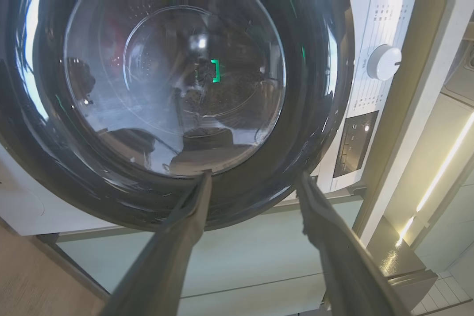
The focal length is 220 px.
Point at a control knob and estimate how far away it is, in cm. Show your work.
Location: (383, 61)
Endpoints: (378, 79), (389, 45)
Apparent span = √((389 - 378)² + (79 - 45)²) = 36 px
Real span ≈ 5.5 cm
Distance from the camera = focal length · real span / apparent span = 220 · 5.5 / 36 = 33.6 cm
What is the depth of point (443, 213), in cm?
116.8
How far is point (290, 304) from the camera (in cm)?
94.7
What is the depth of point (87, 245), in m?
0.513
